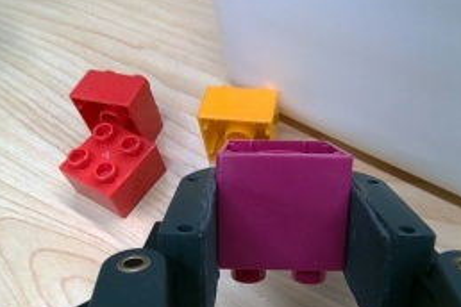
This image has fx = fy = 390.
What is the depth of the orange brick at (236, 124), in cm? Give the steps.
Physical span ~ 3.3 cm
Opposite edges: (199, 124), (276, 124)
Span in the image = 276 - 199 = 77 px
Depth = focal length * physical span / span in the image = 390 * 3.3 / 77 = 16.7 cm
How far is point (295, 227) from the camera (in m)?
0.097
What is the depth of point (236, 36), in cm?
16.5
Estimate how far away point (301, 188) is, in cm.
9.5
